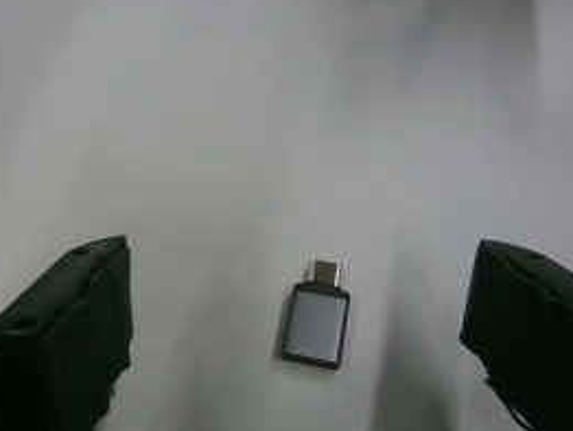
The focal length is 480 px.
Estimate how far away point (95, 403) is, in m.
0.078
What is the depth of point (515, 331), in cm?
8.0
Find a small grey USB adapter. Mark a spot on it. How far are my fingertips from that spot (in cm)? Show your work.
Where the fingertips would meet: pixel (296, 283), depth ≈ 11.4 cm
Small grey USB adapter: pixel (318, 311), depth ≈ 11.5 cm
Ahead = object depth − fingertip depth = 11.5 − 11.4 = 0.1 cm
Right of the fingertips ≈ 0.5 cm
Down from the fingertips ≈ 0.7 cm
Straight-line distance = √(ahead² + right² + down²) = √(0.1² + 0.5² + 0.7²) = 0.9 cm
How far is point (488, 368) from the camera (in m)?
0.088
